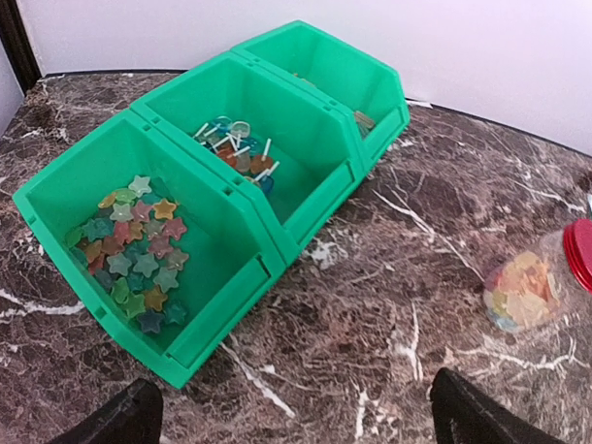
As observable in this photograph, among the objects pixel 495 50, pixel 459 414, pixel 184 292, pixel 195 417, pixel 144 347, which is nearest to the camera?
pixel 459 414

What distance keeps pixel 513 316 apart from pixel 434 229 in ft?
0.407

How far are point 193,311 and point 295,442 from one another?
0.129 metres

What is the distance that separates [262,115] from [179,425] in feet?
0.948

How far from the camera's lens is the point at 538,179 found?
1.384 ft

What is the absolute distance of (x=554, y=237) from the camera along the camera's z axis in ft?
0.720

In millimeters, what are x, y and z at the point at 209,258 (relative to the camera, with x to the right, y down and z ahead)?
(-72, 30, 270)

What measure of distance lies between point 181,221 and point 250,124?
5.20 inches

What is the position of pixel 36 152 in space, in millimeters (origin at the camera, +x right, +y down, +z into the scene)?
(-295, -79, 293)

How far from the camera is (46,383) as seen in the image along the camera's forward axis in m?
0.191

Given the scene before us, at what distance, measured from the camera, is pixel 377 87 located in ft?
1.168

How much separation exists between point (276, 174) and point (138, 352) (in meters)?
0.212

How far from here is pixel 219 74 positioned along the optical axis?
0.301m

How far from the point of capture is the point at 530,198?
0.395 meters

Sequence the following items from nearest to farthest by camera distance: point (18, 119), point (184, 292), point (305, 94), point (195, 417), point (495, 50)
point (195, 417), point (184, 292), point (305, 94), point (18, 119), point (495, 50)

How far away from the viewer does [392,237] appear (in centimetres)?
31.7

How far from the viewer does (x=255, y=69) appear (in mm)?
290

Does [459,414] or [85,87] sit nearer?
[459,414]

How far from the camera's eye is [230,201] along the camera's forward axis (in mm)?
214

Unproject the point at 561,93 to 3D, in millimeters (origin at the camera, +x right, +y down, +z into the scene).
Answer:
(467, -225, 426)

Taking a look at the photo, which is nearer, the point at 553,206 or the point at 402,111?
the point at 402,111

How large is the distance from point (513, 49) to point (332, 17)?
0.277 metres
